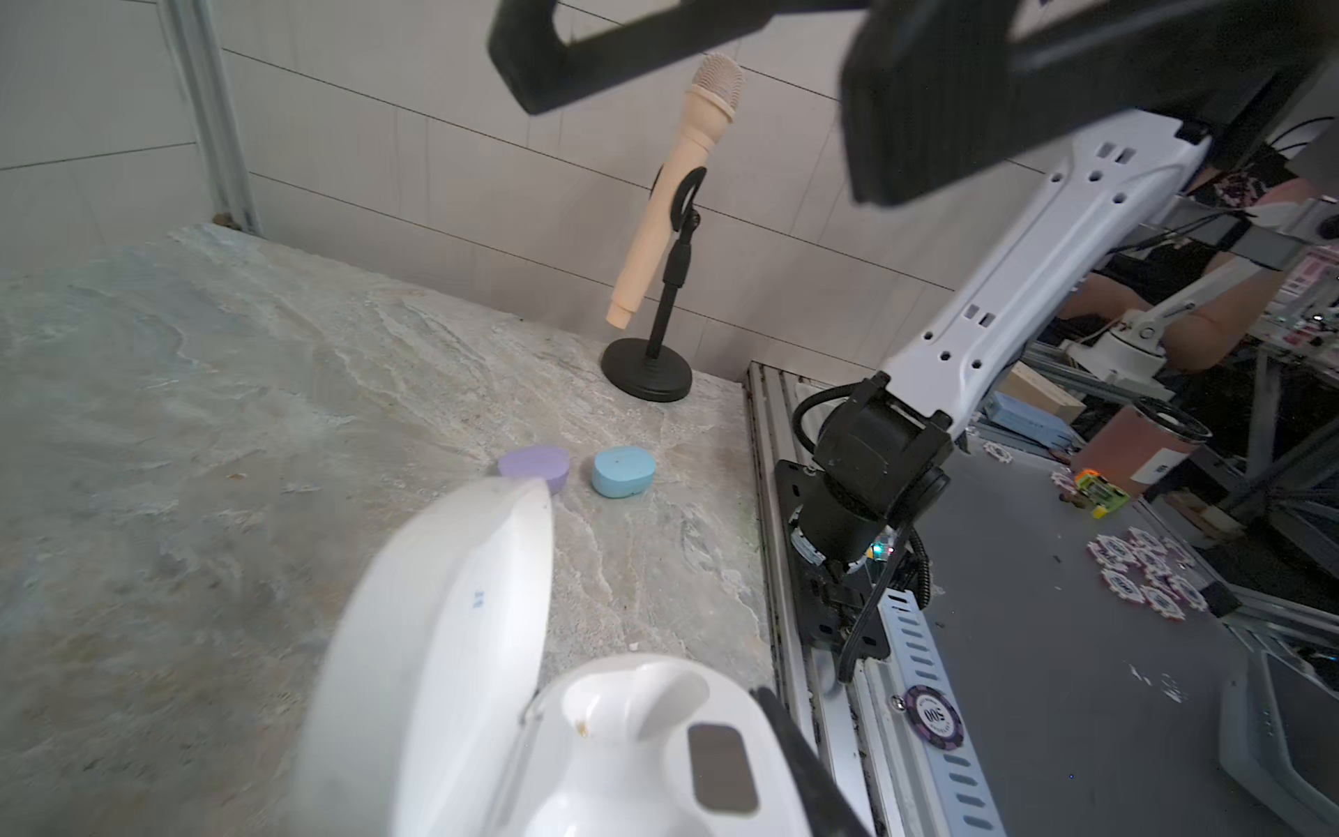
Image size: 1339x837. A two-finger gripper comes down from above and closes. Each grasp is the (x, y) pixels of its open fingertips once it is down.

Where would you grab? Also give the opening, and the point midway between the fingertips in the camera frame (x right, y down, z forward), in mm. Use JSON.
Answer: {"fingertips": [[584, 460], [653, 504]], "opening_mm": 76, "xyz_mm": [-25, 32, 422]}

